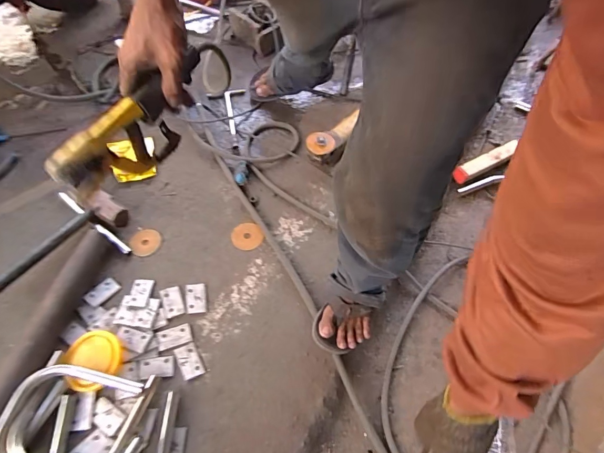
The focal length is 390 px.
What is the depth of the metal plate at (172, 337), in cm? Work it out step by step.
Opposite edges: (156, 343), (192, 332)
Physical size ~ 7.8 cm
Apparent size = sqrt((192 - 156)**2 + (343 - 332)**2) = 38 px
Distance from the camera = focal length * physical size / apparent size = 390 * 7.8 / 38 = 80.1 cm
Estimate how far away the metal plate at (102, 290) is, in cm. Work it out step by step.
Opposite edges: (88, 305), (116, 280)
Physical size ~ 8.1 cm
Apparent size = sqrt((116 - 88)**2 + (305 - 280)**2) = 38 px
Distance from the camera = focal length * physical size / apparent size = 390 * 8.1 / 38 = 83.1 cm
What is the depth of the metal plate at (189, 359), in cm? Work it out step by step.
Opposite edges: (182, 346), (195, 378)
Physical size ~ 7.1 cm
Apparent size = sqrt((195 - 182)**2 + (378 - 346)**2) = 35 px
Distance from the camera = focal length * physical size / apparent size = 390 * 7.1 / 35 = 79.1 cm
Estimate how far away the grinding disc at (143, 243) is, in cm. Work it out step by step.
Opposite edges: (129, 242), (162, 242)
Physical size ~ 7.9 cm
Apparent size = 162 - 129 = 33 px
Distance from the camera = focal length * physical size / apparent size = 390 * 7.9 / 33 = 93.4 cm
